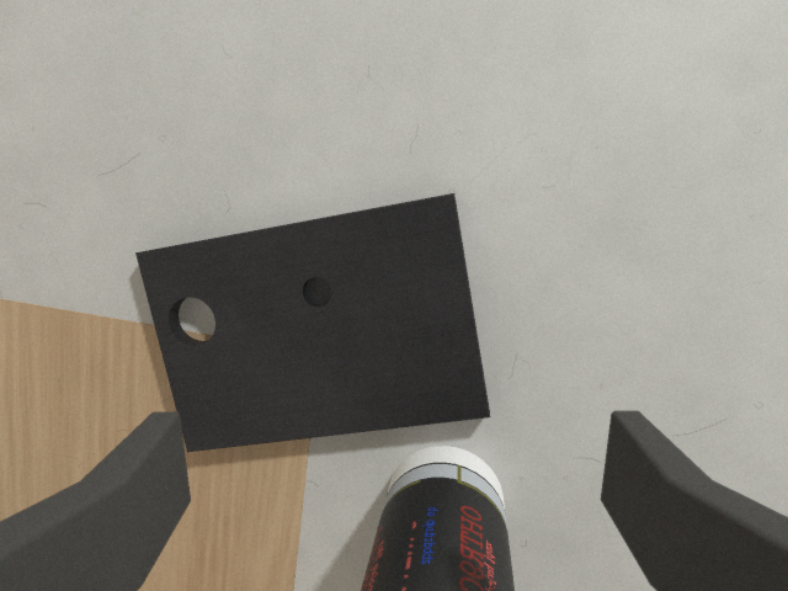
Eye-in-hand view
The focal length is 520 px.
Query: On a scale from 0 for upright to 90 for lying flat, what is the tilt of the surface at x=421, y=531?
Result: 0°
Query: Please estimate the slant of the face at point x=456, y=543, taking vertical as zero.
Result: 0°
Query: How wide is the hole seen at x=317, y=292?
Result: 1.3 cm
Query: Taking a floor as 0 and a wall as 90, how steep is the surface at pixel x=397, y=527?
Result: 90°
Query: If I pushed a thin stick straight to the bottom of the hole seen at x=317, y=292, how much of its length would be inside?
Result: 0.5 cm
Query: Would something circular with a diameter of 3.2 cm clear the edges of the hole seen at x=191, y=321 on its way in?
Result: No
